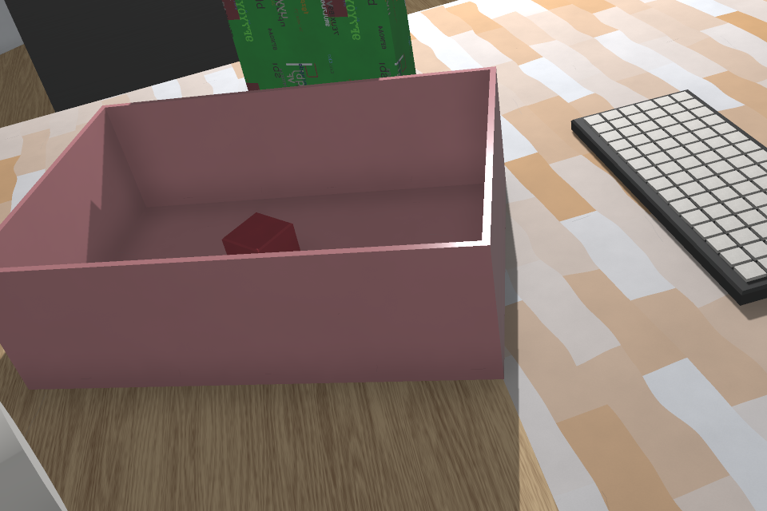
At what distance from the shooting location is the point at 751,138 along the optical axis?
735mm

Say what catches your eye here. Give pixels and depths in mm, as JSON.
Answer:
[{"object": "keyboard", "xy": [693, 181], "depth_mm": 694}]

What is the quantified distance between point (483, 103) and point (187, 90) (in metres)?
0.51

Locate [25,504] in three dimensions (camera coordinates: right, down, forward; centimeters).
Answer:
(-16.2, 11.3, 36.1)

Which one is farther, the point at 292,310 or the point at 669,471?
the point at 292,310

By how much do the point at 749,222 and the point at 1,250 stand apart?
0.58 m

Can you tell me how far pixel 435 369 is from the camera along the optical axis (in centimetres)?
56.9

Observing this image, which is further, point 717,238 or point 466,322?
point 717,238

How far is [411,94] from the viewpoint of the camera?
2.360 feet

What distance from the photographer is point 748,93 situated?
82.7 cm

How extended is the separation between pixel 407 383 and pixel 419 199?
0.24 meters

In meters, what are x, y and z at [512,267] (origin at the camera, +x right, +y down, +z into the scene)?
(0.108, 0.010, 0.666)

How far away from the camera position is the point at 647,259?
0.65 m

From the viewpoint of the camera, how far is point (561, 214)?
713 millimetres

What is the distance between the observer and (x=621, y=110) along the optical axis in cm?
80.9

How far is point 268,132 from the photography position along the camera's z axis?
763 millimetres

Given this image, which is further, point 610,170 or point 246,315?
point 610,170

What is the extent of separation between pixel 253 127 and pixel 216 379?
267 millimetres
